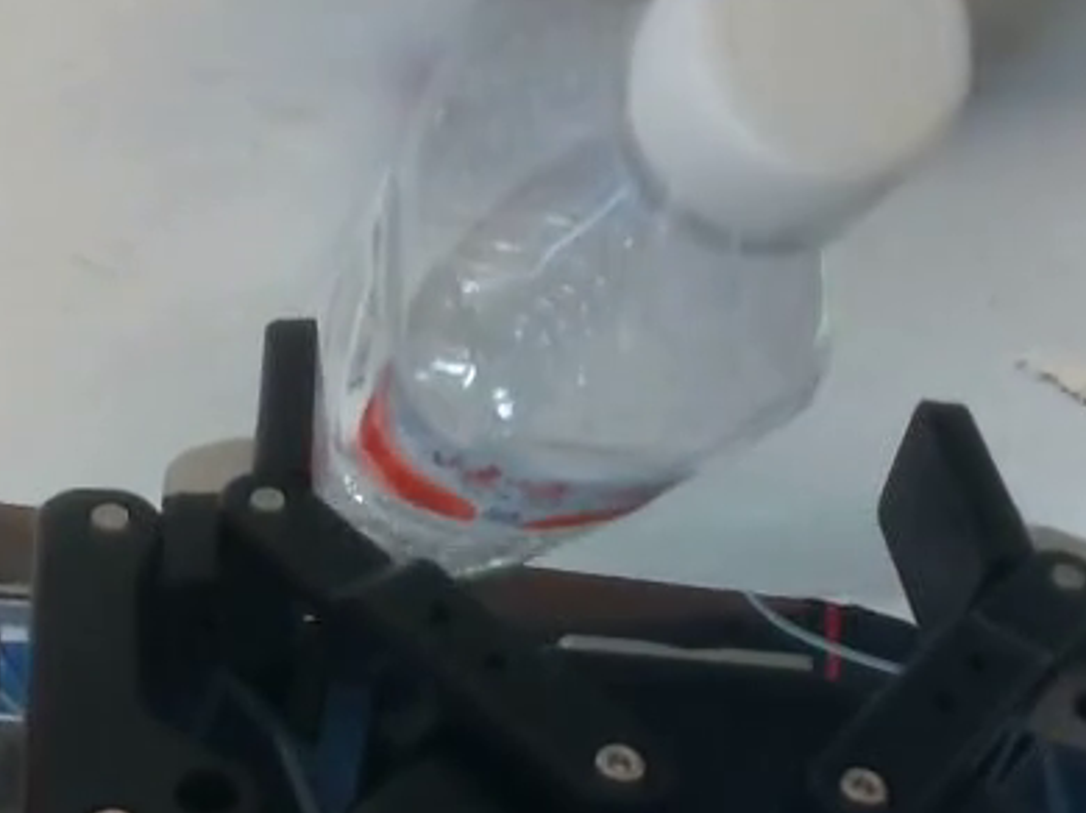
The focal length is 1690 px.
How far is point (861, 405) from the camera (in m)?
0.46
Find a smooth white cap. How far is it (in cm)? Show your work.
Location: (795, 51)
Opposite edges: (627, 86), (970, 86)
Size in the image = 970 - 627 = 343 px
Physical size: about 3.4 cm
Depth = focal length * physical size / size in the image = 1690 * 3.4 / 343 = 16.8 cm
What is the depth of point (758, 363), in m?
0.21
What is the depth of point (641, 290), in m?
0.20
